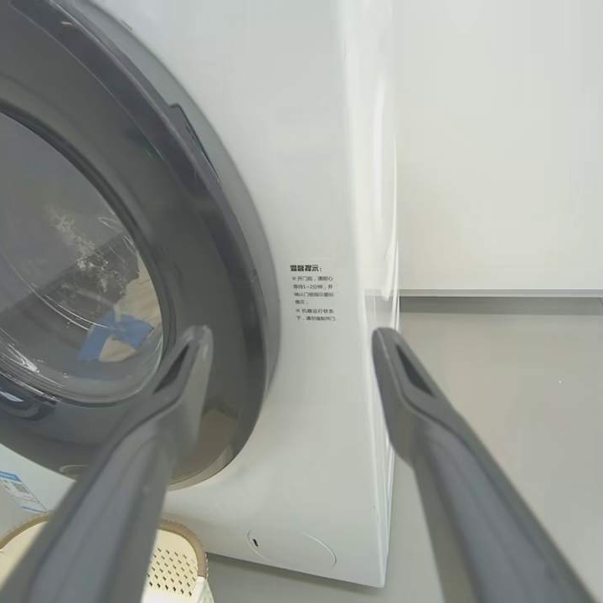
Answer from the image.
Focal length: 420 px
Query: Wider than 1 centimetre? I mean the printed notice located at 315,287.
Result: Yes.
